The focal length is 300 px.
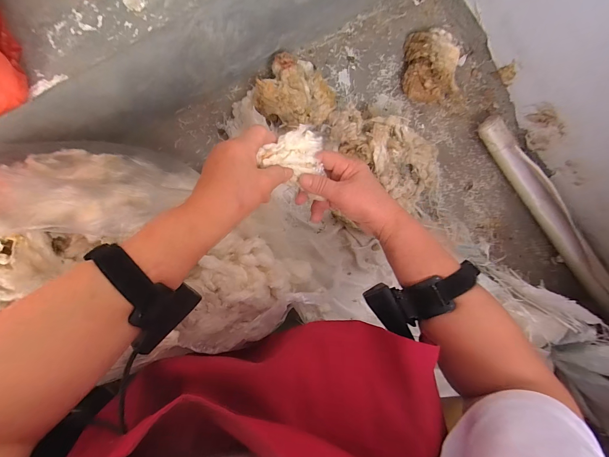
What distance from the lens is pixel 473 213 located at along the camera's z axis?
604 mm

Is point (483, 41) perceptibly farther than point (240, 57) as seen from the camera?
Yes

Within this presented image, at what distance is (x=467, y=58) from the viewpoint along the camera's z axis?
1.973ft

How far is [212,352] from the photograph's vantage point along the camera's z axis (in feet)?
1.12

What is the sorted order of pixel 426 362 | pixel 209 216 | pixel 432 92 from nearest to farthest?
pixel 426 362 → pixel 209 216 → pixel 432 92

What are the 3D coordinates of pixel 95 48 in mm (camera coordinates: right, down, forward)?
(-246, -212, 349)

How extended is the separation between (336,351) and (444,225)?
1.272 feet

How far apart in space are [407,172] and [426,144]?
6.5 centimetres

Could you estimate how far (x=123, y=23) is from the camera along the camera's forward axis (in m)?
0.35

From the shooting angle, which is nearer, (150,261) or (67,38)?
(150,261)

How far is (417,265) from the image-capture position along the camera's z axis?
0.30 meters

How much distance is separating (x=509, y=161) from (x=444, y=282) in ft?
1.34

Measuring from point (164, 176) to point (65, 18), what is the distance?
20.8 cm

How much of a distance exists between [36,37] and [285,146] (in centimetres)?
31.9

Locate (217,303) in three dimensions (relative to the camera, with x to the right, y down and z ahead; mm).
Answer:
(-106, 92, 362)

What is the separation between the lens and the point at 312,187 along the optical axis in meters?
0.33

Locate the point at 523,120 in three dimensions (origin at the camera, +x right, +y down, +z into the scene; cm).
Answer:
(43.2, -21.2, 58.4)

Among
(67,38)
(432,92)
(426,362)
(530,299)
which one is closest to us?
(426,362)

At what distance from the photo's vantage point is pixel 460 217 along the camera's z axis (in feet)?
1.99

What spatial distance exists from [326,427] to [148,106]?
1.662 feet

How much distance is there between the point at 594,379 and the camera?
0.47 metres

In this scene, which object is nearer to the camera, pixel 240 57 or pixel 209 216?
pixel 209 216

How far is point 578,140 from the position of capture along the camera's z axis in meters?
0.53
